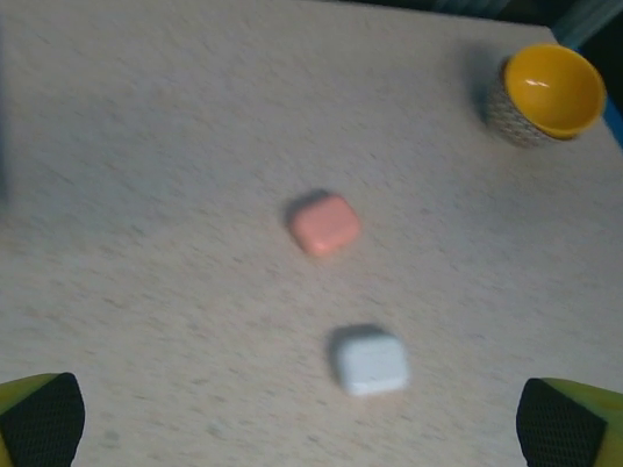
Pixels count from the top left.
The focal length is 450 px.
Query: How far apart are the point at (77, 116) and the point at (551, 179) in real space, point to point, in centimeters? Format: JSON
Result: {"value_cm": 52.7}
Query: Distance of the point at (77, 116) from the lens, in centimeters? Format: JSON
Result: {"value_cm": 35.2}
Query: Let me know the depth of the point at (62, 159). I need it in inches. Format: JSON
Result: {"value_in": 13.1}
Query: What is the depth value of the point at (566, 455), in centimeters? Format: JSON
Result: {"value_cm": 8.3}
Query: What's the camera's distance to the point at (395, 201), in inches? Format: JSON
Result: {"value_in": 17.7}
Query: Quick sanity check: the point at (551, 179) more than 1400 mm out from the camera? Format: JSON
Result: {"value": false}
